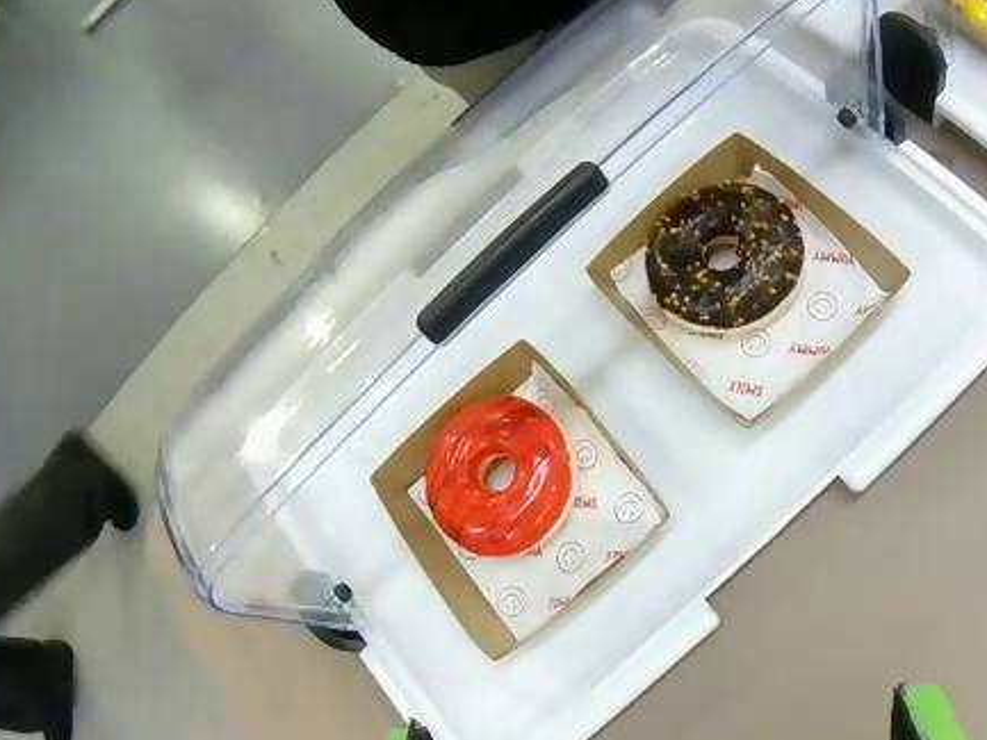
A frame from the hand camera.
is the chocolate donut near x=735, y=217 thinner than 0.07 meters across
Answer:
No
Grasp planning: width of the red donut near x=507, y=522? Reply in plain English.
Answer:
It measures about 0.087 meters.
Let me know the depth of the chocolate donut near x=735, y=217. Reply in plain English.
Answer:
Somewhere near 0.460 meters.
